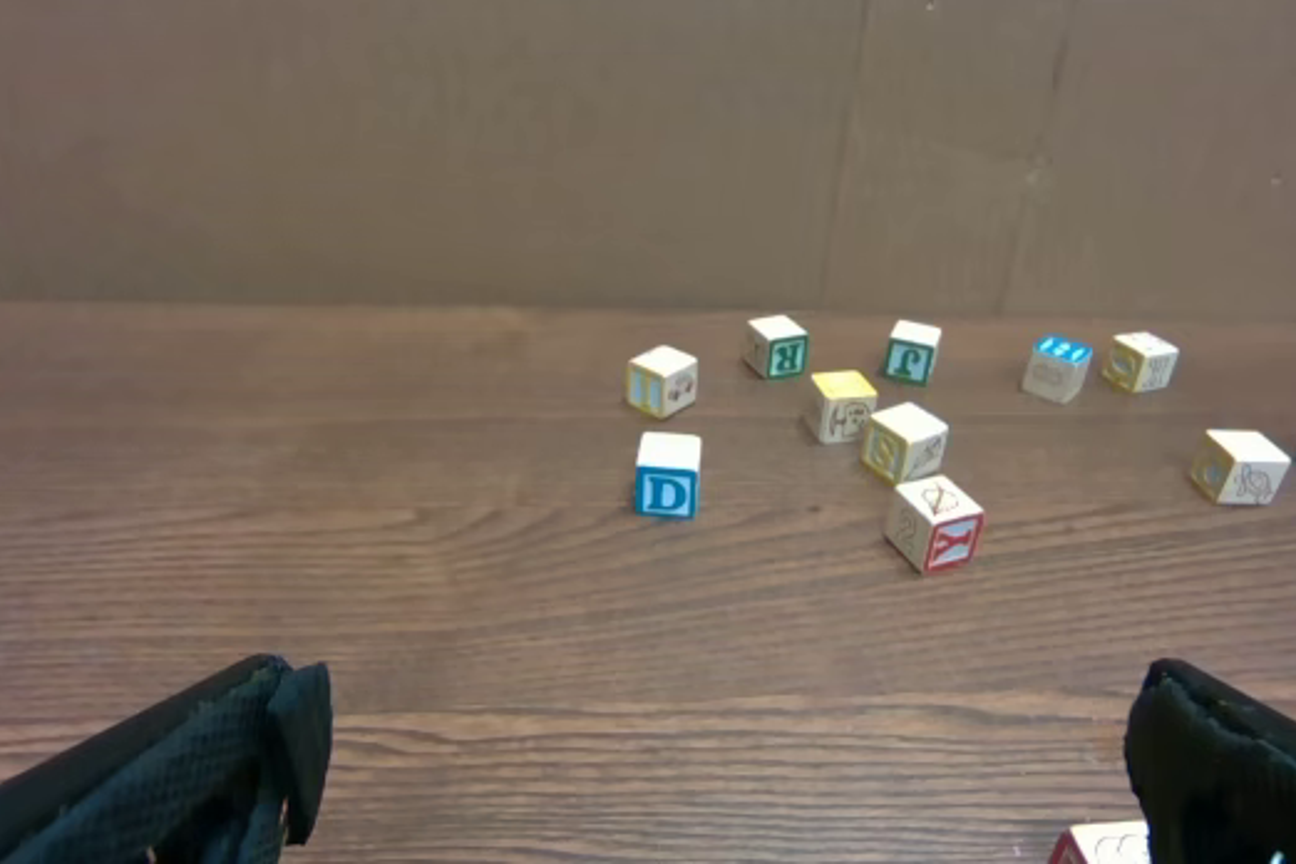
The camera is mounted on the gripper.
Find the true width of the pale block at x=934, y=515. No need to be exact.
0.05 meters
